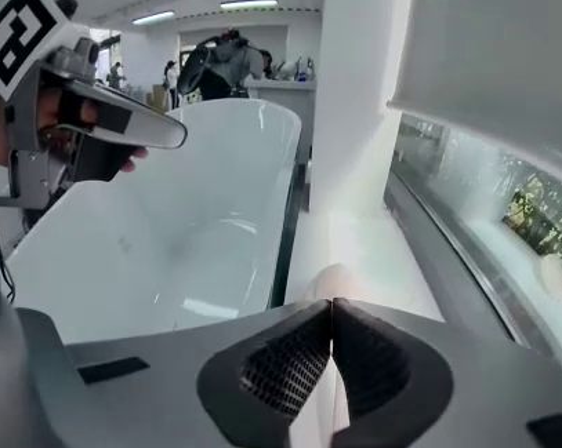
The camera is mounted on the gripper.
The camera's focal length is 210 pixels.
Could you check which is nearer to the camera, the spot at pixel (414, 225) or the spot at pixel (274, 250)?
The spot at pixel (274, 250) is in front.
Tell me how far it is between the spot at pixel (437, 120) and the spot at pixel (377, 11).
The distance is about 12.5 inches.
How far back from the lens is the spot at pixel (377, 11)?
I'd say 10.5 inches.
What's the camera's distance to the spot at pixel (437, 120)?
It's 7.7 inches away.
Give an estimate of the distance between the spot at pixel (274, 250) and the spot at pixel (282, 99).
Estimated: 58.3 inches.
